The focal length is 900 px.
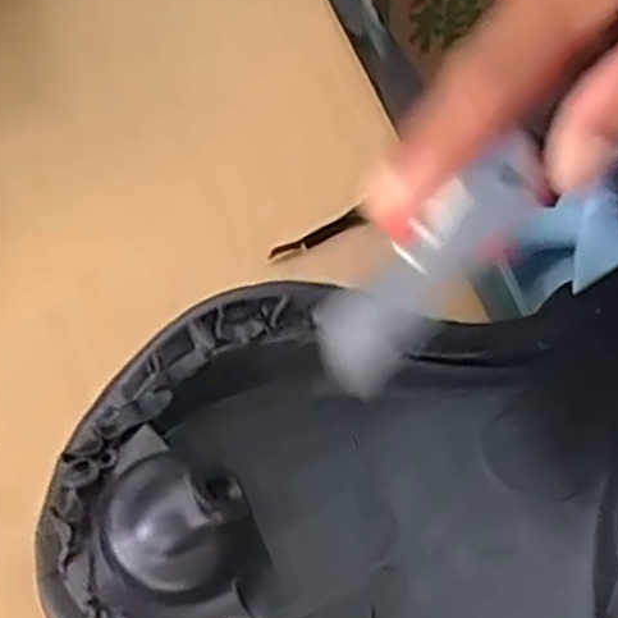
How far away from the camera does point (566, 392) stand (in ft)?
0.83

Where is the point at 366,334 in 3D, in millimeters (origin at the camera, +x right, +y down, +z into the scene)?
(16, 7, 242)

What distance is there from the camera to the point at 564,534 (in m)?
0.23

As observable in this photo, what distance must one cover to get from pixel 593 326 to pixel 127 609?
153mm

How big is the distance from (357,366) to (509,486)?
53 millimetres

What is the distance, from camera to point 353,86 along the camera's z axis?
15.63 inches

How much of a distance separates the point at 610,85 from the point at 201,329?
123mm

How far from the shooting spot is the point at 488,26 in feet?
0.74

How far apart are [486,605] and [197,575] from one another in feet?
0.25

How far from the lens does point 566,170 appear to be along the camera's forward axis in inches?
9.28

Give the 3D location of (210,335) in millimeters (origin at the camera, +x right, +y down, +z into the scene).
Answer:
(-25, 7, 236)

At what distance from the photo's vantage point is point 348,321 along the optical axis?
241 millimetres

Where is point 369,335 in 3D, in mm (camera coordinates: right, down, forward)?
(16, 7, 242)

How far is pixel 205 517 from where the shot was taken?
210 mm

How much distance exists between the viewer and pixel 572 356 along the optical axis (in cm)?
25.8

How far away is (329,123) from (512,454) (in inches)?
7.82

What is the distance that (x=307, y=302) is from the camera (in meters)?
0.24
